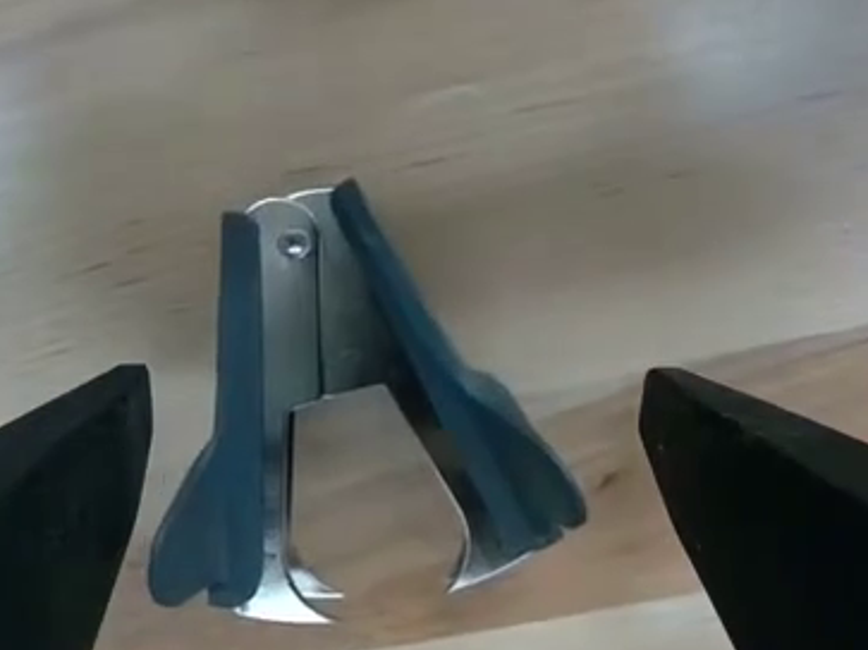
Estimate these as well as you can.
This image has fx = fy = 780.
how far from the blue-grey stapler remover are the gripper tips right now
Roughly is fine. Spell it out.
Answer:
two centimetres
